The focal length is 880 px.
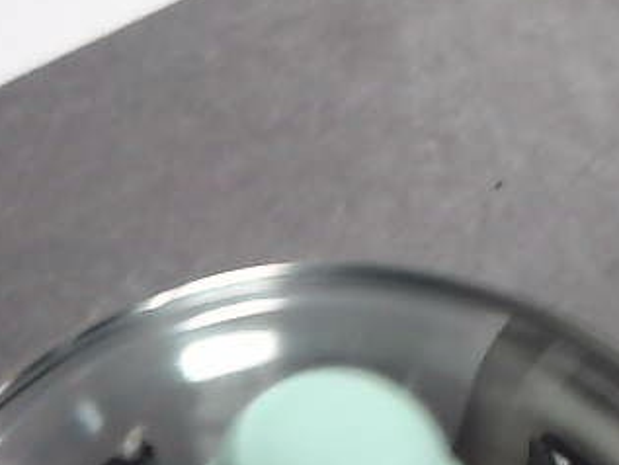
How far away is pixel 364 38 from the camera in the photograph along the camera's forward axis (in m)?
0.583

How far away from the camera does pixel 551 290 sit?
0.399 metres

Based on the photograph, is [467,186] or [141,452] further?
[467,186]

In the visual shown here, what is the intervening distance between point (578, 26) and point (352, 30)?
0.150 metres

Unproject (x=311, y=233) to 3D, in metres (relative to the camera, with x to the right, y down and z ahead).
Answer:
(0.001, 0.001, 0.435)

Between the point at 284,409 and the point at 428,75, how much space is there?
450 millimetres

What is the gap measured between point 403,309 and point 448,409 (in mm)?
26

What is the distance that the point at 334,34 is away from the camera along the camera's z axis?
589 mm

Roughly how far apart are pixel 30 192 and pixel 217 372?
0.296 meters

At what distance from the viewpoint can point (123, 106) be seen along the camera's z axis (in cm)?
52.8

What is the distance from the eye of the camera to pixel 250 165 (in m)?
0.480

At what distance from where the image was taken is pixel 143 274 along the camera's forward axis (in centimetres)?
41.6

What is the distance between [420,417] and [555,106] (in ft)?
1.392

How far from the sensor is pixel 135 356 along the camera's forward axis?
196mm

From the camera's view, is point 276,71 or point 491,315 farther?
point 276,71

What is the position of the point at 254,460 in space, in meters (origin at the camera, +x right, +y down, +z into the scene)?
(-0.007, 0.029, 0.114)

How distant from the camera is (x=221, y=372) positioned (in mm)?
201

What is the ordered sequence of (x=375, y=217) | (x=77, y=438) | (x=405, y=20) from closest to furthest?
(x=77, y=438) < (x=375, y=217) < (x=405, y=20)

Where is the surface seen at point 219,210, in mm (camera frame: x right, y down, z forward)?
(-45, -11, 451)

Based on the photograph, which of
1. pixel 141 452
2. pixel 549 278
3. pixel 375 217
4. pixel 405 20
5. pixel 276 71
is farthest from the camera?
pixel 405 20

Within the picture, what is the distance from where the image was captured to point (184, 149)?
0.492 m

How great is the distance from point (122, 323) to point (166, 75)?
38.0 centimetres

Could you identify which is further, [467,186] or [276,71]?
[276,71]
